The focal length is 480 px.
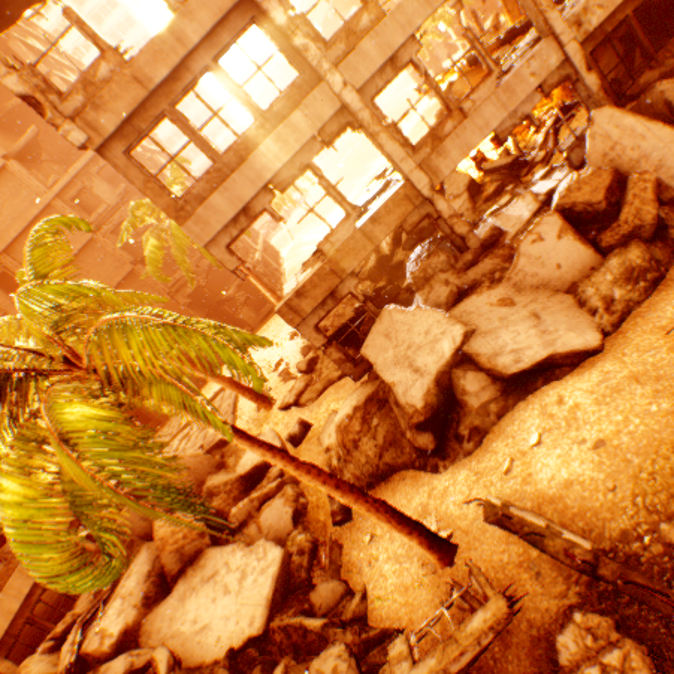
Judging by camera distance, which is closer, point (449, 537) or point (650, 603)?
point (650, 603)

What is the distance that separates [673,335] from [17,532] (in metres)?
10.4

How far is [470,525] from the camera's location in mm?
8682

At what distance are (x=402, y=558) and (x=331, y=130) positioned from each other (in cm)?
960

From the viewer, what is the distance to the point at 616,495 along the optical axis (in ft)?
22.0

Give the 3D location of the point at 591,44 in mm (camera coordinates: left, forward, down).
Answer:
(-6522, 11363, -7505)

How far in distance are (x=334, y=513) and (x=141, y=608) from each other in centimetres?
565

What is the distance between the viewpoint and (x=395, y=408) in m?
11.4

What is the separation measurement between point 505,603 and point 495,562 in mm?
1315

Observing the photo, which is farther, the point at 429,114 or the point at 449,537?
the point at 429,114

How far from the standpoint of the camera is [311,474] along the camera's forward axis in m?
8.43

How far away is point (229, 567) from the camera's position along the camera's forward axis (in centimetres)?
1260

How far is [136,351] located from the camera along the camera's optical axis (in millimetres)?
6565

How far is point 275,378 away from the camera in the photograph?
2230 cm

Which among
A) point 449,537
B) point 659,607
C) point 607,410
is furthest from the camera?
point 449,537

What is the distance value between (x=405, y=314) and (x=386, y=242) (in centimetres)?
695

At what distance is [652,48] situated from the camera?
38.2 ft

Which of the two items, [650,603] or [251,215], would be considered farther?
[251,215]

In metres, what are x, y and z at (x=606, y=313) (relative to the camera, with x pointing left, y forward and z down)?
(-5.31, 8.97, -0.48)

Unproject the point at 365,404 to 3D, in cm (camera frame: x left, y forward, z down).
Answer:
(-80, 1264, 174)

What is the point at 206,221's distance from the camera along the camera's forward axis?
11574 mm

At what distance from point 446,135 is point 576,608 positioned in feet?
33.7

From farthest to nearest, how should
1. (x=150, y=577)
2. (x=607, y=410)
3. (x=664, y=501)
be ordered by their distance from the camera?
(x=150, y=577), (x=607, y=410), (x=664, y=501)
